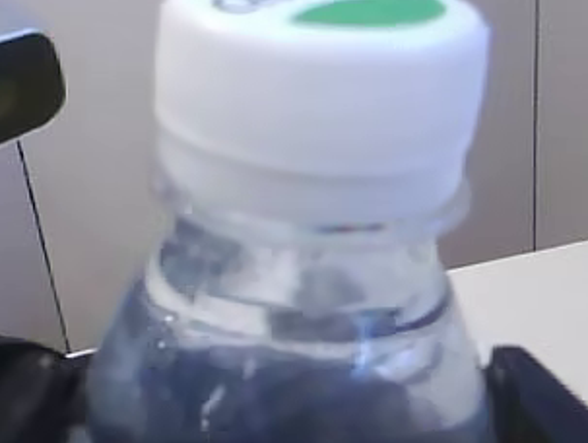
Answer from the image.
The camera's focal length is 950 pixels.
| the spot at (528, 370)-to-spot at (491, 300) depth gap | 71.5 centimetres |
